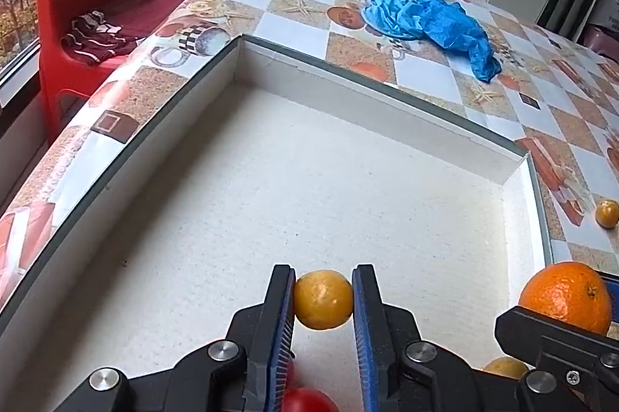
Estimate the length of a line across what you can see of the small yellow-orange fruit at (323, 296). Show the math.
True size ≈ 1.9 cm
Opposite edges: (323, 269), (323, 330)
Size in the image = 330 − 269 = 61 px
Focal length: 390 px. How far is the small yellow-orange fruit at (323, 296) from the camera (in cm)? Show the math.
Distance from the camera = focal length × true size / size in the image = 390 × 1.9 / 61 = 12.1 cm
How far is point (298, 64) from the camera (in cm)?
24.4
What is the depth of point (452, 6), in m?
0.41
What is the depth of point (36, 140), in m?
0.78
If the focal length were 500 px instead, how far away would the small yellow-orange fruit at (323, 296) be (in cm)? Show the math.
Distance from the camera = focal length × true size / size in the image = 500 × 1.9 / 61 = 15.6 cm
